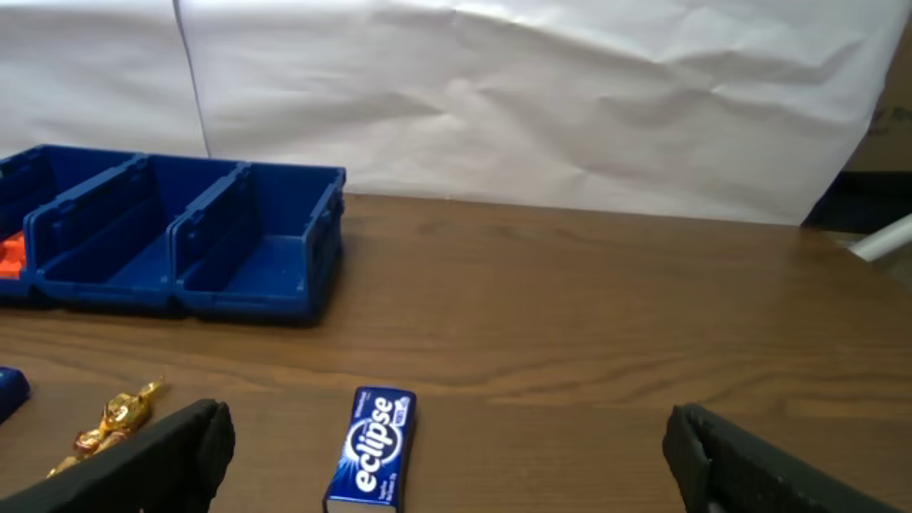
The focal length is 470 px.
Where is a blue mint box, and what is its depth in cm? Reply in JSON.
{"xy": [365, 490], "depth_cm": 23.2}
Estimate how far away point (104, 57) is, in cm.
54.5
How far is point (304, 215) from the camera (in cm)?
48.1
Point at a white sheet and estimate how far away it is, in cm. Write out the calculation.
Pixel: (679, 107)
Endpoints: (203, 111), (871, 111)
Apparent size = 871 - 203 = 668 px
Physical size ≈ 80.7 cm
Distance from the camera = focal length · physical size / apparent size = 470 · 80.7 / 668 = 56.8 cm
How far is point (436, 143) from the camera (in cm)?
58.3
